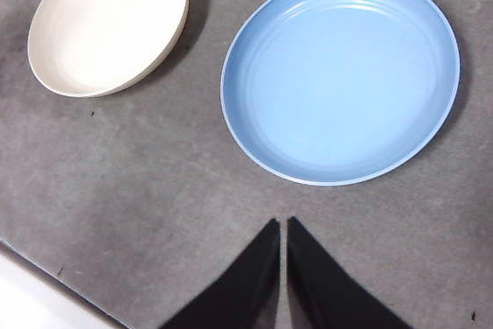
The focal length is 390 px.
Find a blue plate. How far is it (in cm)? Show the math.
Location: (341, 76)
Opposite edges: (231, 132), (449, 24)
Span in pixels = √((449 − 231)² + (132 − 24)²) = 243 px
Actual span ≈ 19.9 cm
Depth = focal length × actual span ÷ span in pixels = 390 × 19.9 ÷ 243 = 31.9 cm
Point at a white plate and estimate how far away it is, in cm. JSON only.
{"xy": [108, 15], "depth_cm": 45.4}
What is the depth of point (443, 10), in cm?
35.3
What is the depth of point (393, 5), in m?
0.353
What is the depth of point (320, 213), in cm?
32.2
